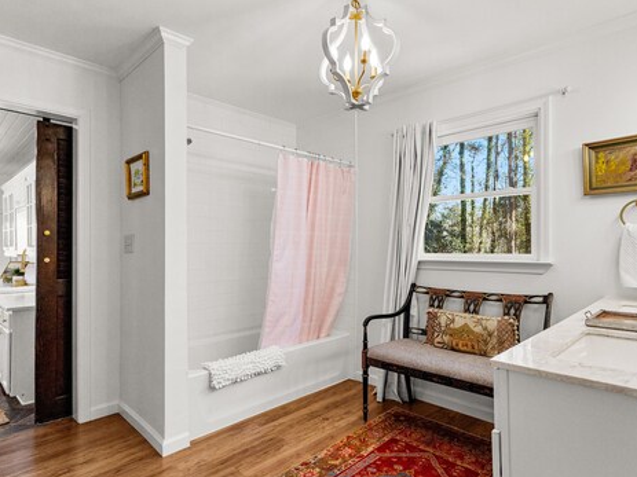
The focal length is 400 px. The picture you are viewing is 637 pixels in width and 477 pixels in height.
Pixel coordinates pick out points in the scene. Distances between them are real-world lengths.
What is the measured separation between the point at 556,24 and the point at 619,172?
0.94 m

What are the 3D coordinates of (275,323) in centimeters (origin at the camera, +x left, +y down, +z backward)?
(33, 68, -315)

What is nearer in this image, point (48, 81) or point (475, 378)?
point (475, 378)

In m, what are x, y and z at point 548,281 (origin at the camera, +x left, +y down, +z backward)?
(-1.47, 0.27, -2.42)

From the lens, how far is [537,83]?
2507 mm

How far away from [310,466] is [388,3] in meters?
2.53

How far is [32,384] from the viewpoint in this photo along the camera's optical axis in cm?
330

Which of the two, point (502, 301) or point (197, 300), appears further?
point (197, 300)

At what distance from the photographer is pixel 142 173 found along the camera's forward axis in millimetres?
2632

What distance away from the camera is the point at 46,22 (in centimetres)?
240

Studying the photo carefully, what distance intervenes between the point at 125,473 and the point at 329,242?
2.08 meters

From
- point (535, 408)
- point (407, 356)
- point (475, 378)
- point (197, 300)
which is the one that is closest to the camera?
point (535, 408)

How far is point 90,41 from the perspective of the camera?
2.61 metres

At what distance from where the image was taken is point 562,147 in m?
2.38

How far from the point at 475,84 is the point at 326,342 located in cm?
235

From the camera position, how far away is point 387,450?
2282mm

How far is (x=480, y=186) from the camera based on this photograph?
2.88 meters

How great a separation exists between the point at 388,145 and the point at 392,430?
2.22m

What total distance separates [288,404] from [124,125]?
237 cm

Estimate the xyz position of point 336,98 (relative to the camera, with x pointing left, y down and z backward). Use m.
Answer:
(-0.17, -1.22, -3.49)

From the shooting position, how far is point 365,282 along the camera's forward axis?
11.5ft

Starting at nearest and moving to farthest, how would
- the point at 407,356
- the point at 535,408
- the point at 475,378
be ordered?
the point at 535,408 → the point at 475,378 → the point at 407,356

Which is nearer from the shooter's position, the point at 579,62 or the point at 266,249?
the point at 579,62
